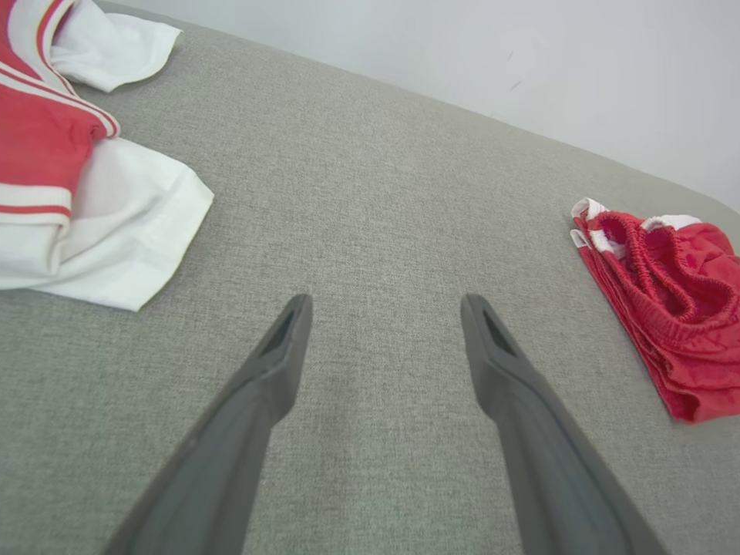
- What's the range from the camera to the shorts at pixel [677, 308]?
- 22.2cm
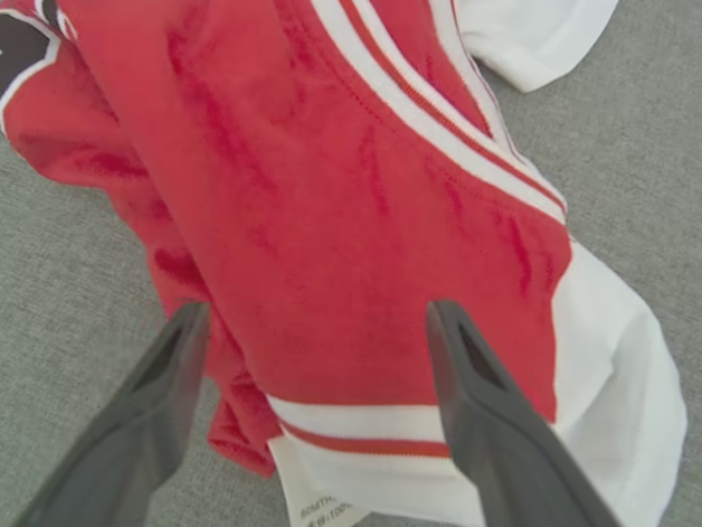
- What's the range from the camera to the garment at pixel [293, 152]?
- 12.9cm
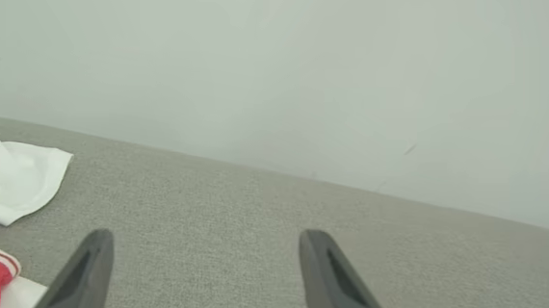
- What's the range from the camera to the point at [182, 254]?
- 29.1cm
